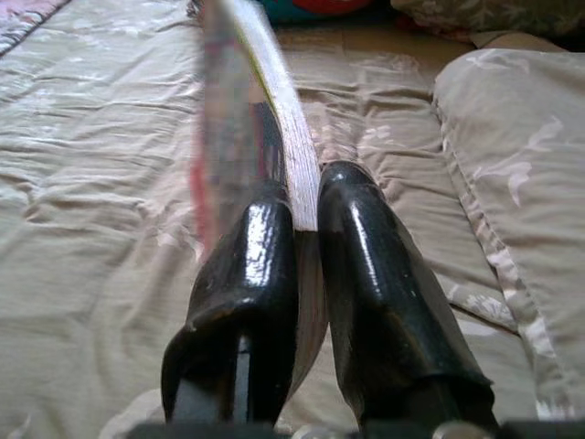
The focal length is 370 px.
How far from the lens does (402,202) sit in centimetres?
47.5

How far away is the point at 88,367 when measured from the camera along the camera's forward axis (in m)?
0.309

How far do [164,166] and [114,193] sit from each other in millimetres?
77

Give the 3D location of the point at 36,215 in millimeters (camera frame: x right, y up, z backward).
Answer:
(-295, 0, -427)

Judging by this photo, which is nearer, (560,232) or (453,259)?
(560,232)

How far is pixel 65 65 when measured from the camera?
695 millimetres

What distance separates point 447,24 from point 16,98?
863 mm

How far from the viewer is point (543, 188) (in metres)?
0.363

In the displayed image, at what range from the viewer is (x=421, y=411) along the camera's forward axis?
6.7 cm

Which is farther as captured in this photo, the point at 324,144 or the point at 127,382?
the point at 324,144

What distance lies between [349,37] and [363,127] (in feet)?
1.105

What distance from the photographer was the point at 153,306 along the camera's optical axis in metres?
0.350

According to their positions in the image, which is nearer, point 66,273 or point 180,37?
point 66,273

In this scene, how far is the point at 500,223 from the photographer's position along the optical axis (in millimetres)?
381

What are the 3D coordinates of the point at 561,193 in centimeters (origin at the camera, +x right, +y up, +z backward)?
(26.4, 2.2, -35.0)

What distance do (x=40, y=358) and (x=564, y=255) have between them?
457 mm

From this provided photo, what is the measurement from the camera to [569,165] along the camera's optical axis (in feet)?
1.223

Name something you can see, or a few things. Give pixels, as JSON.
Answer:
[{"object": "thin book", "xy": [248, 110]}]
